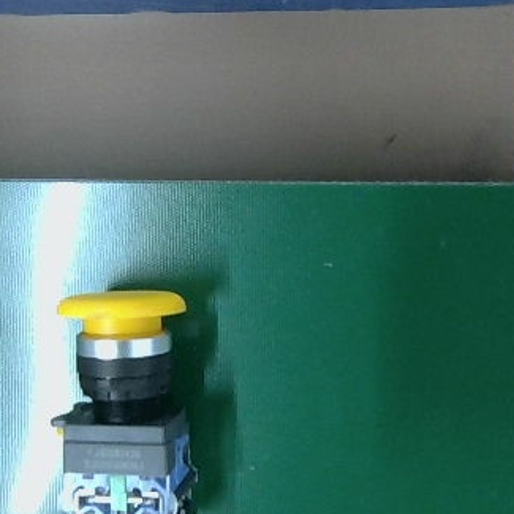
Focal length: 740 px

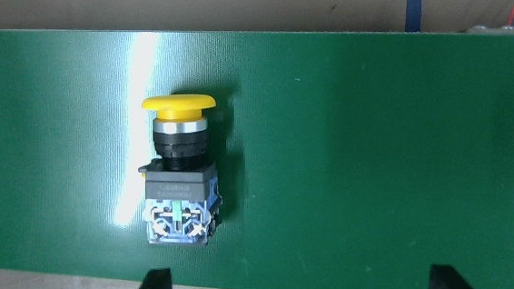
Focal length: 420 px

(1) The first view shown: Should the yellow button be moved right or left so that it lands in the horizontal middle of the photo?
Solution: right
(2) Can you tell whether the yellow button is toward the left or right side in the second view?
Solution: left
